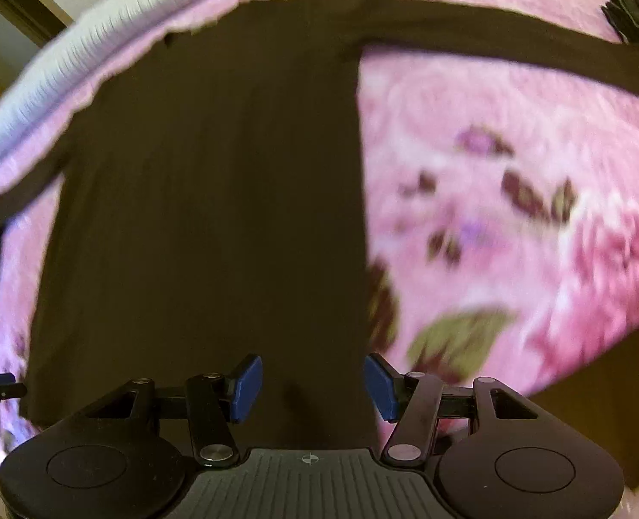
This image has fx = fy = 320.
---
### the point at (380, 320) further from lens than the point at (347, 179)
No

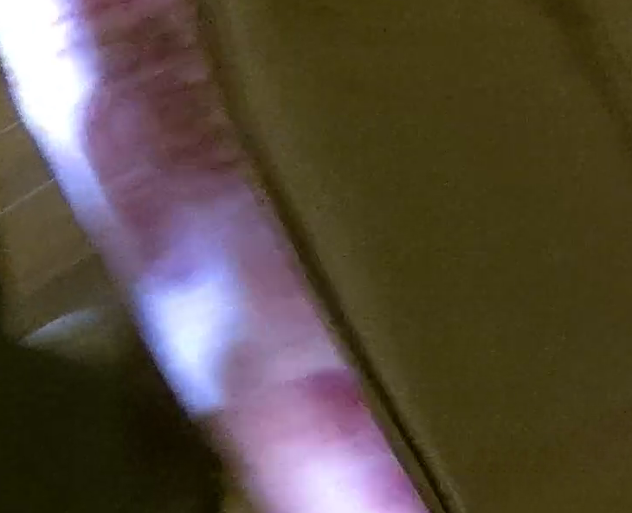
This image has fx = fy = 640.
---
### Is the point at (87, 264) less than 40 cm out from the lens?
No

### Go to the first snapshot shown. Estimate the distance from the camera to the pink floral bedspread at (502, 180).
19.2 cm

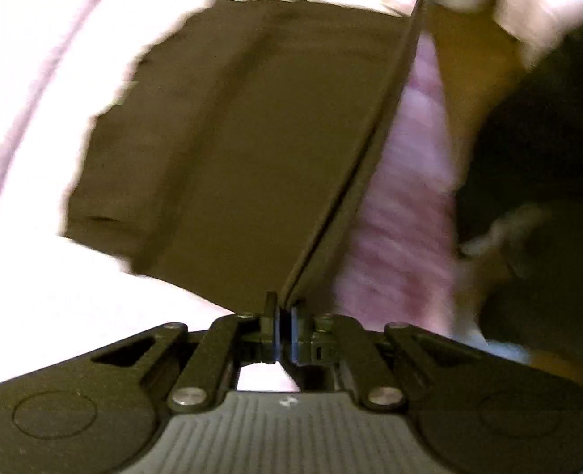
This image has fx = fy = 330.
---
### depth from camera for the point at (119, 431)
5.0 cm

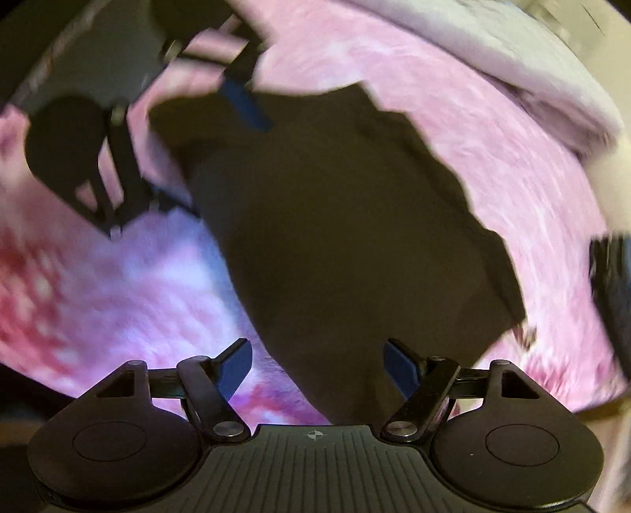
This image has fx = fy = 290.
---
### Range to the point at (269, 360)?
18.5 cm

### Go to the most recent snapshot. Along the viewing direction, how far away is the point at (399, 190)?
26.2 cm

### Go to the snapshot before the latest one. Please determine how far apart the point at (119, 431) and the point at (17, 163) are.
66.3 cm

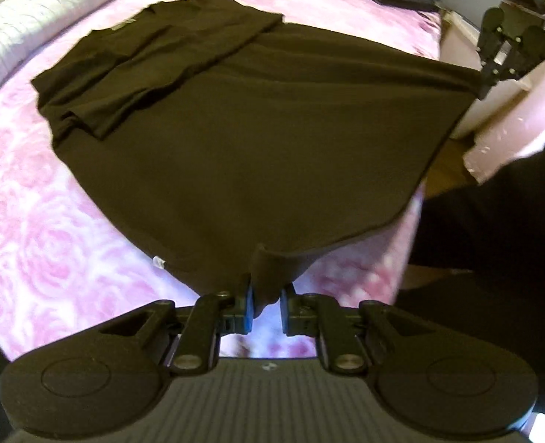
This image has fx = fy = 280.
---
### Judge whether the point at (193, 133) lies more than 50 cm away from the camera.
No

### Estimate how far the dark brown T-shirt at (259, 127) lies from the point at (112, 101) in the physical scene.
18.2 cm

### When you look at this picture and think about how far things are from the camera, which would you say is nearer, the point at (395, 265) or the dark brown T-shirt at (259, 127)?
The point at (395, 265)

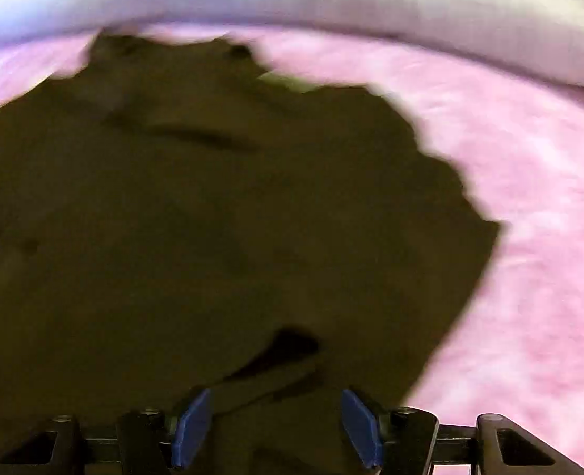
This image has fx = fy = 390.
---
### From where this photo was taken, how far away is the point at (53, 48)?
37.9 cm

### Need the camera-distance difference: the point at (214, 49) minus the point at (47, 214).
11.0 cm

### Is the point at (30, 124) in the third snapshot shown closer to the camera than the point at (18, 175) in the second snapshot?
Yes

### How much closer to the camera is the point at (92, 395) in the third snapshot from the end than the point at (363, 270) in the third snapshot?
24.5 cm

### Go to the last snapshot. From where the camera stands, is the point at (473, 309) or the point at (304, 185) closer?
The point at (473, 309)

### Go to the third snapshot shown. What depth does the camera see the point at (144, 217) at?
36.0 cm

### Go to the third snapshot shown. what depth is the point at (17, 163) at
46.1 cm

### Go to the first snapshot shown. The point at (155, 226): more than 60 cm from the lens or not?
No

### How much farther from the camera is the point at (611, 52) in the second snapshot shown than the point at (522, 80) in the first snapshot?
16.2 cm

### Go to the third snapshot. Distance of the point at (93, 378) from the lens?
6.4 cm

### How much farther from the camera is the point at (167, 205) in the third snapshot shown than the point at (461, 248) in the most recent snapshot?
13.6 cm

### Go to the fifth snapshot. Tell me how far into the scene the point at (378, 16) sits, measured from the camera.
45.9 cm

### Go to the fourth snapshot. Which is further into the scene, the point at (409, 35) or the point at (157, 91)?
The point at (409, 35)

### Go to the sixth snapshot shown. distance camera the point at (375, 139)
27.3 cm

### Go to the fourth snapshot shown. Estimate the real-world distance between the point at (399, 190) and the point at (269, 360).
19.1 cm

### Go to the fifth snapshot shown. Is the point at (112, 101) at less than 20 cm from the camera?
No

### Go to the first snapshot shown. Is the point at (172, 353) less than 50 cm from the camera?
Yes

